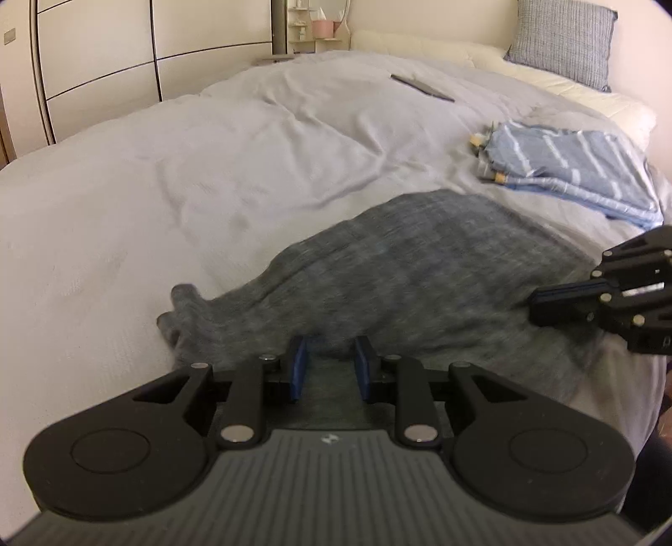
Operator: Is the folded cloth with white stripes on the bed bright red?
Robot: No, the folded cloth with white stripes is blue, not red.
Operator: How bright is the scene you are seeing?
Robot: Fairly bright, with soft indoor light
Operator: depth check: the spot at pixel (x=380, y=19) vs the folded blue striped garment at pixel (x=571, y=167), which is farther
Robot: the spot at pixel (x=380, y=19)
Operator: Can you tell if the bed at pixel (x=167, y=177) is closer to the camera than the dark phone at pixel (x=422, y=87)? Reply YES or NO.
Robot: YES
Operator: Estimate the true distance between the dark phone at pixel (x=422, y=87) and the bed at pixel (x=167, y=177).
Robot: 0.546 m
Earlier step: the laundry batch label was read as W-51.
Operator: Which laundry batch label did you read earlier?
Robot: The laundry batch label read earlier was W-51.
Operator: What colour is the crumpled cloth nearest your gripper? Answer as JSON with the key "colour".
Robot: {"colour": "dark grey"}
